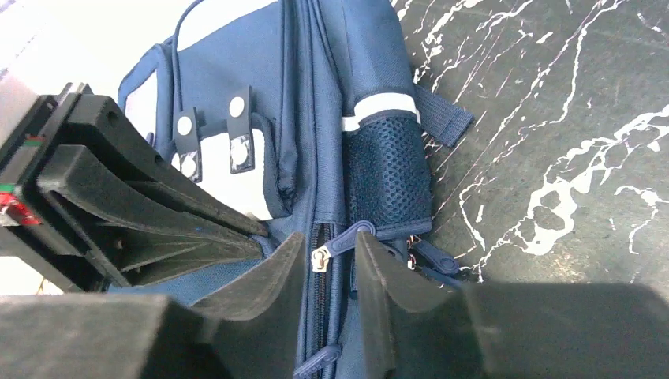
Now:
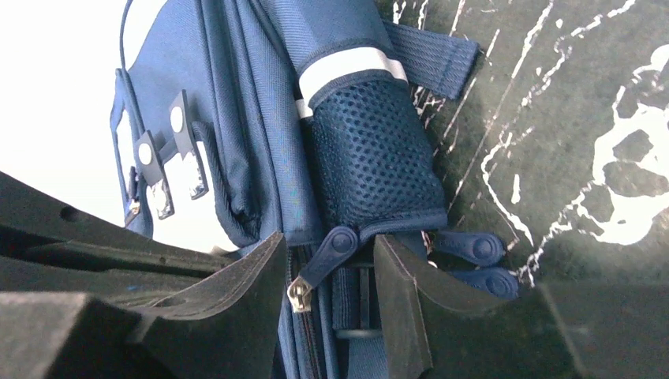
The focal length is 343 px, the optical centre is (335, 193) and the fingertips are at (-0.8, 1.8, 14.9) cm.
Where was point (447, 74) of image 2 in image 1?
[448, 129]
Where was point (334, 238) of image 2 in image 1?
[358, 228]
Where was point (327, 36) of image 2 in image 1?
[386, 80]
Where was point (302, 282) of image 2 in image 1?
[324, 249]
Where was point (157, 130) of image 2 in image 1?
[199, 109]
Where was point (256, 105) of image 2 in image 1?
[312, 113]
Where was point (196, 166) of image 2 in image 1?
[247, 147]
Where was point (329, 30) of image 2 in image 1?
[387, 77]
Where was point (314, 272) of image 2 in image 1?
[335, 247]
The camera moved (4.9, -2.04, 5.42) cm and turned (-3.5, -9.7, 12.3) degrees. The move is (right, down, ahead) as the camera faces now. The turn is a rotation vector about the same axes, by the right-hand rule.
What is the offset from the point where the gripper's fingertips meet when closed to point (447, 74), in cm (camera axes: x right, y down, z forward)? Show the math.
Same point in image 1: (448, 129)
Lens distortion: small
Without the rotation = (448, 129) rotated by (3.5, 9.7, -12.3) degrees = (498, 70)
Parallax in x = 498 − 447 = 51 px
Pixels from centre = 498 − 335 = 163 px
Depth = (focal length × move right − pixels from centre × move ahead) ÷ parallax = (343 × 4.9 − 163 × 5.42) ÷ 51 = (1680.7 − 883.46) ÷ 51 = 797.24 ÷ 51 = 15.6 cm
Right of the camera = (x − centre x) × depth ÷ focal length = (447 − 335) × 15.6 ÷ 343 = 5.1 cm
Down from the camera = (y − centre y) × depth ÷ focal length = (74 − 193) × 15.6 ÷ 343 = -5.4 cm
From the fingertips = (right, down, depth) − fingertips = (5.1, -5.4, 15.6) − (-0.8, 1.8, 14.9) = (5.9, -7.2, 0.7) cm
Between the fingers? no
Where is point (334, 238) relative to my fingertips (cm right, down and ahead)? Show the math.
Same point in image 1: (358, 228)
Lens distortion: small
Without the rotation = (358, 228) rotated by (3.5, 9.7, -12.3) degrees = (422, 196)
Parallax in x = 422 − 334 = 88 px
Pixels from centre = 422 − 335 = 87 px
Depth = (focal length × move right − pixels from centre × move ahead) ÷ parallax = (343 × 4.9 − 87 × 5.42) ÷ 88 = (1680.7 − 471.54) ÷ 88 = 1209.16 ÷ 88 = 13.7 cm
Right of the camera = (x − centre x) × depth ÷ focal length = (334 − 335) × 13.7 ÷ 343 = 0.0 cm
Down from the camera = (y − centre y) × depth ÷ focal length = (238 − 193) × 13.7 ÷ 343 = 1.8 cm
From the fingertips = (right, down, depth) − fingertips = (0.0, 1.8, 13.7) − (-0.8, 1.8, 14.9) = (0.8, 0.0, -1.2) cm
Between the fingers? yes
